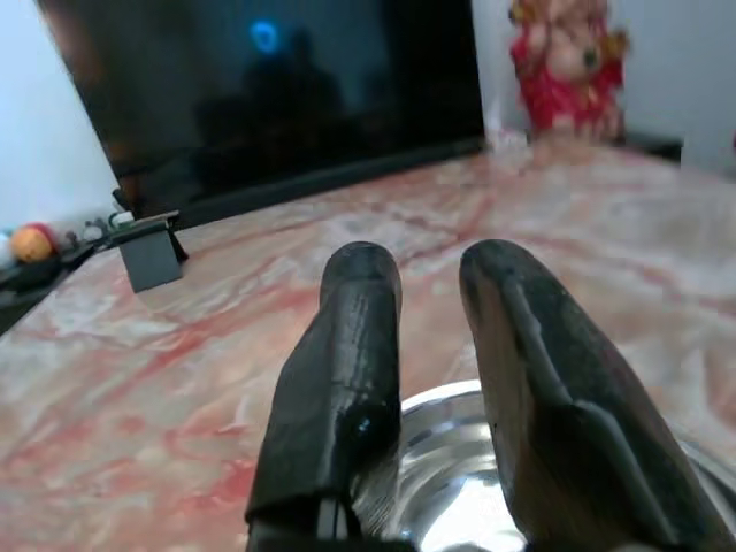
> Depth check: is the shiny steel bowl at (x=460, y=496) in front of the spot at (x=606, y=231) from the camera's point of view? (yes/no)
Yes.
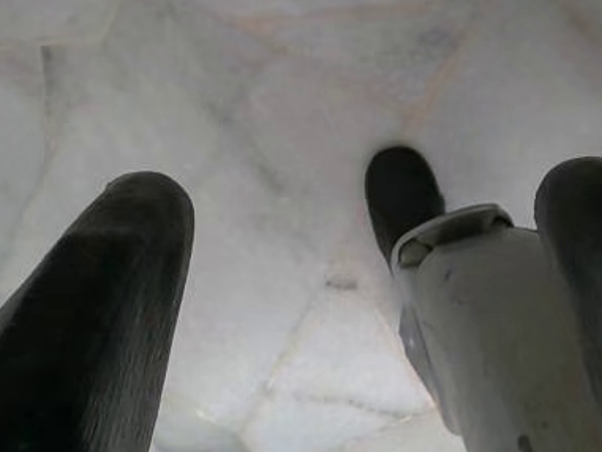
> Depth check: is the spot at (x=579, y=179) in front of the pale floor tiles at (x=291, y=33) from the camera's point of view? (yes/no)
Yes.
